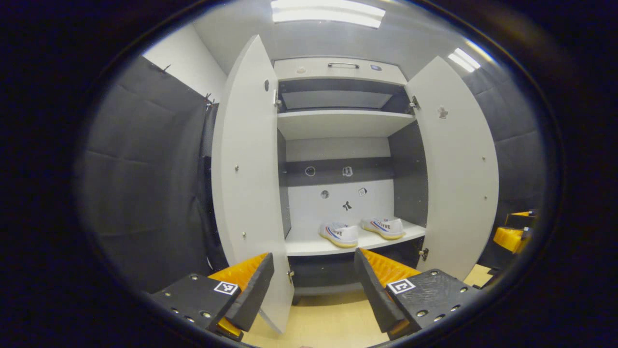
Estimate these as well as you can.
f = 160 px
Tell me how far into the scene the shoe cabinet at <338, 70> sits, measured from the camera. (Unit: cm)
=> Around 45.2 cm.
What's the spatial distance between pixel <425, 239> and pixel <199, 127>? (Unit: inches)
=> Around 63.3 in.
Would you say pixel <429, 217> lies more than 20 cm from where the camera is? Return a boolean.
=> True
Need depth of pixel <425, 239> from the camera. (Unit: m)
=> Around 0.422 m.
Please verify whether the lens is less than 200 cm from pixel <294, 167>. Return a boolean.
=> True
